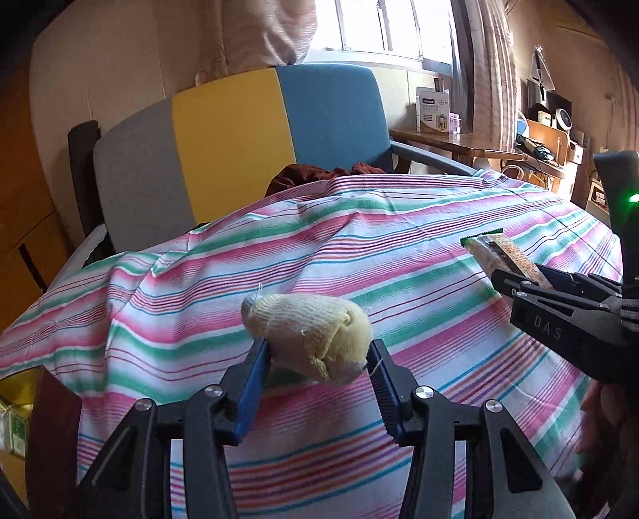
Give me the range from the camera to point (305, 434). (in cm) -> Approximately 11.9 cm
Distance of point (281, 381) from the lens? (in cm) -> Approximately 14.7 cm
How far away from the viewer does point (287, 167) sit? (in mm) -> Approximately 532 mm
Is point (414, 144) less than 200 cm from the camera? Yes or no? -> Yes
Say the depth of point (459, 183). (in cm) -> Approximately 40.3 cm
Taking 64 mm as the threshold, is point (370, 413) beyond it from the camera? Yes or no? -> Yes
